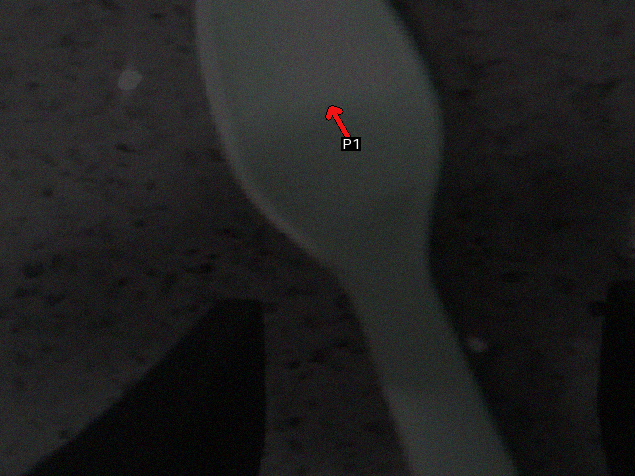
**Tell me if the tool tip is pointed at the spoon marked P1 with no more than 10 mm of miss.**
No

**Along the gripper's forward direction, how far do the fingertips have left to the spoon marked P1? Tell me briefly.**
About 25 mm.

